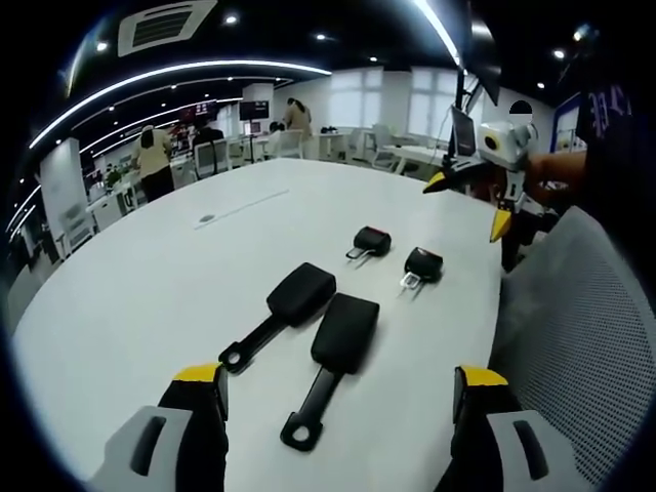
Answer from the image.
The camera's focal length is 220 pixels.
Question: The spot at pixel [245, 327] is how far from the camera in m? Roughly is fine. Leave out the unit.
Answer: 0.22

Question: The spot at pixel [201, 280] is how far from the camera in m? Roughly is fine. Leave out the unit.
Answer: 0.28

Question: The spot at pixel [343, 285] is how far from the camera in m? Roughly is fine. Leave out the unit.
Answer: 0.28

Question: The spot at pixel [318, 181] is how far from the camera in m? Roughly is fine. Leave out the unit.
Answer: 0.66

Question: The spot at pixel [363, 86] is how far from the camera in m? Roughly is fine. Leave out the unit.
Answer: 3.65

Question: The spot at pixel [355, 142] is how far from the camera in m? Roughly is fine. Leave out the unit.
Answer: 3.89

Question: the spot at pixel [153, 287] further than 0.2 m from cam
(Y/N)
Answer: Y

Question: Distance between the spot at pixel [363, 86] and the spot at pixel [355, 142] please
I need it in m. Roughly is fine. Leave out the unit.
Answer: 1.55

